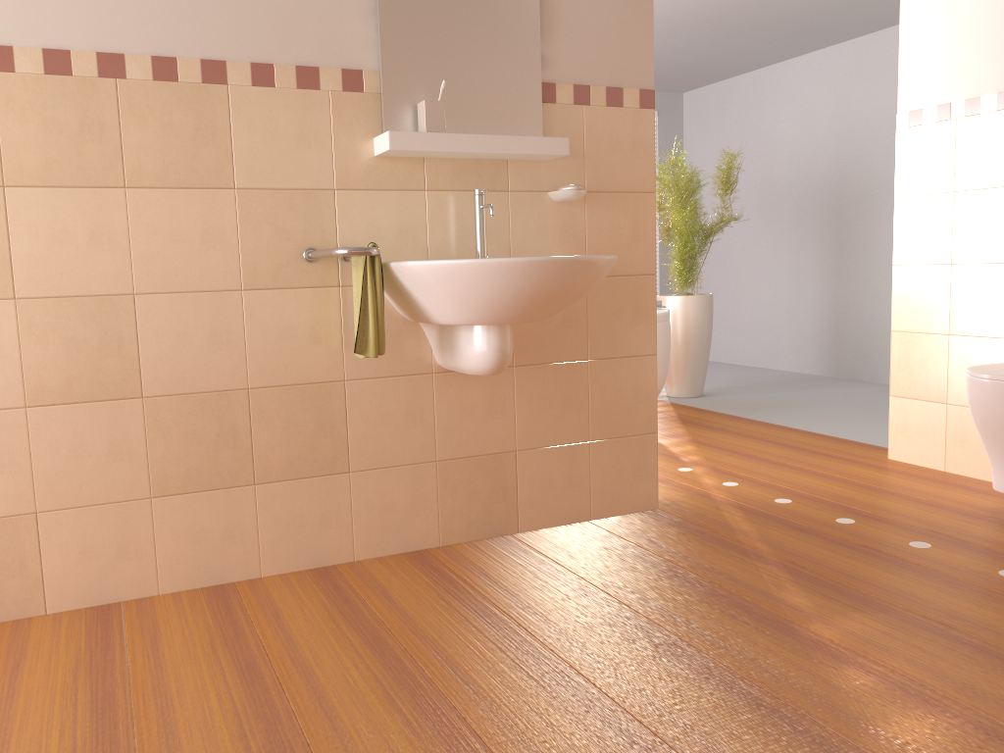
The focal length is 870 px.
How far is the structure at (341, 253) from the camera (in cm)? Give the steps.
Edges: (302, 255), (379, 252)
Physical size ≈ 20.1 cm
Size in the image = √((379 - 302)² + (255 - 252)²) = 77 px
Depth = focal length · physical size / size in the image = 870 · 20.1 / 77 = 227.1 cm
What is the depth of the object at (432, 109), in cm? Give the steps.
Edges: (444, 80), (444, 131)
Physical size ≈ 14.4 cm
Size in the image = 131 - 80 = 51 px
Depth = focal length · physical size / size in the image = 870 · 14.4 / 51 = 245.6 cm
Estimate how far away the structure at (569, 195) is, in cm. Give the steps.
Edges: (548, 192), (586, 192)
Physical size ≈ 11.8 cm
Size in the image = 586 - 548 = 38 px
Depth = focal length · physical size / size in the image = 870 · 11.8 / 38 = 270.2 cm
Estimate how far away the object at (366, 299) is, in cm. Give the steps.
Edges: (367, 255), (370, 357)
Physical size ≈ 27.1 cm
Size in the image = √((370 - 367)² + (357 - 255)²) = 102 px
Depth = focal length · physical size / size in the image = 870 · 27.1 / 102 = 231.1 cm
